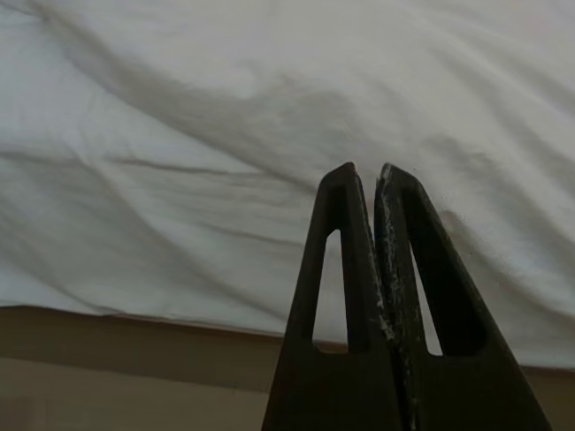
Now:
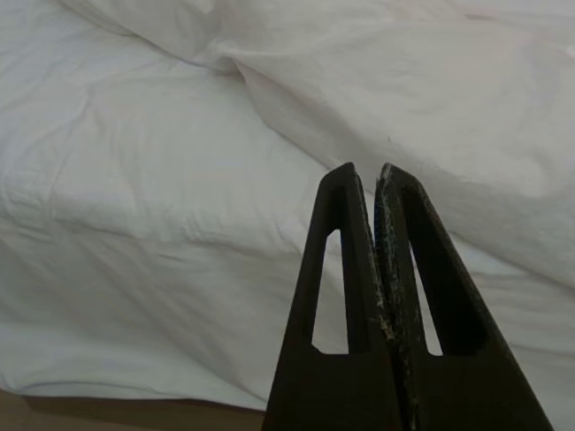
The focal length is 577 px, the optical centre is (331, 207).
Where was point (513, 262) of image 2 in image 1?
[250, 162]
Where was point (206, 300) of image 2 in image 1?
[15, 208]
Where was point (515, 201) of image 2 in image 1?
[233, 104]
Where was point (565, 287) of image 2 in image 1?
[295, 182]
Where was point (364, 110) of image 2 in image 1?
[119, 34]
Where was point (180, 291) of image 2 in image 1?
out of view
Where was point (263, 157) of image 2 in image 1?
[56, 82]
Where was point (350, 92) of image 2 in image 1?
[109, 20]
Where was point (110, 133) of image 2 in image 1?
out of view
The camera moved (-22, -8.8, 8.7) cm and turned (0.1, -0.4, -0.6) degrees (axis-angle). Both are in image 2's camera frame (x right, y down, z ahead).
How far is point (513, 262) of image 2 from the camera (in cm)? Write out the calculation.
Match in image 1: (250, 162)
Lens distortion: small
Without the rotation = (250, 162) rotated by (-0.1, 0.4, 0.6) degrees = (255, 162)
Disparity in x = 255 - 513 = -258 px
Pixels from centre = 255 - 331 = -76 px
Depth = (focal length * move right - pixels from centre * move ahead) / disparity = (577 * (-22) - (-76) * 8.7) / (-258) = (-12694 - (-661.2)) / (-258) = -12032.8 / (-258) = 46.6 cm
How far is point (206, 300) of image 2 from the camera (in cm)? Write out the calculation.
Match in image 1: (15, 208)
Lens distortion: small
Without the rotation = (15, 208) rotated by (-0.1, 0.4, 0.6) degrees = (20, 206)
Disparity in x = 20 - 206 = -186 px
Pixels from centre = 20 - 331 = -311 px
Depth = (focal length * move right - pixels from centre * move ahead) / disparity = (577 * (-22) - (-311) * 8.7) / (-186) = (-12694 - (-2705.7)) / (-186) = -9988.3 / (-186) = 53.7 cm
